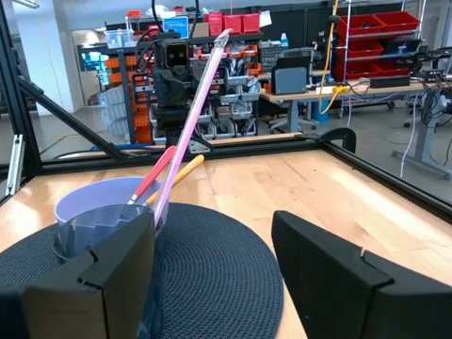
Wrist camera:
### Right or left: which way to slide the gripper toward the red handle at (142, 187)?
For the red handle at (142, 187), it's left.

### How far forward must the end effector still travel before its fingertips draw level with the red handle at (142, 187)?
Approximately 0.303 m.

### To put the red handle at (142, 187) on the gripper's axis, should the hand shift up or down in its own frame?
Go down.

